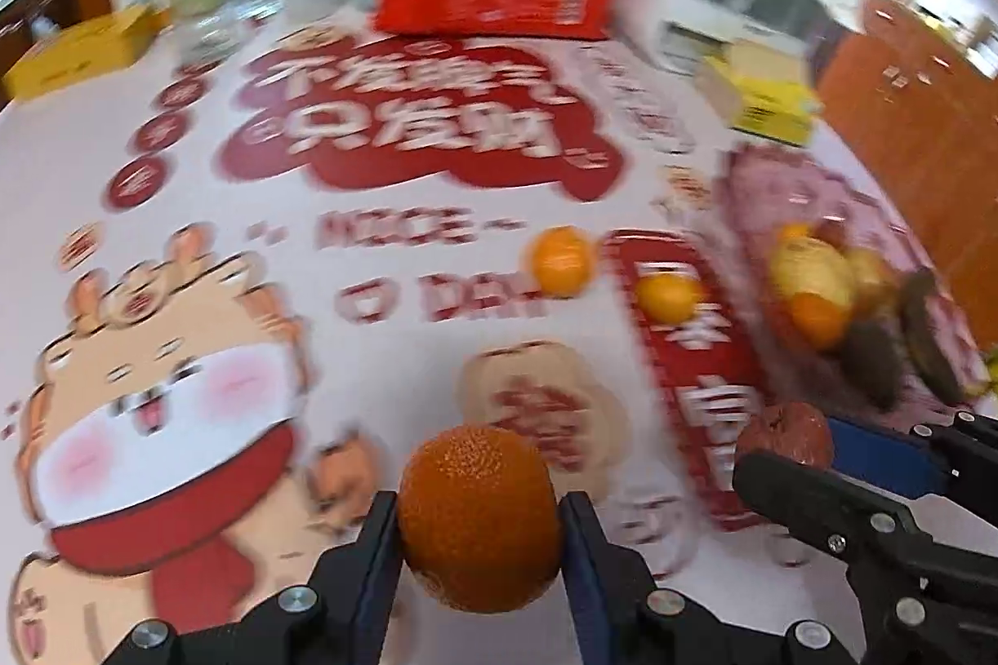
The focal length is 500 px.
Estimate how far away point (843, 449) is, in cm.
12.3
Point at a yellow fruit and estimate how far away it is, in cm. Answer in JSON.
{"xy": [669, 296], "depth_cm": 27.2}
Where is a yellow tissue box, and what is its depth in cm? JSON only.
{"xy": [759, 90], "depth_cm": 42.4}
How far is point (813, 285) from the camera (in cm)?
25.3
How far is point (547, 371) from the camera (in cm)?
26.1
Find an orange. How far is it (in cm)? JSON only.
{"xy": [478, 510], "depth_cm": 9.7}
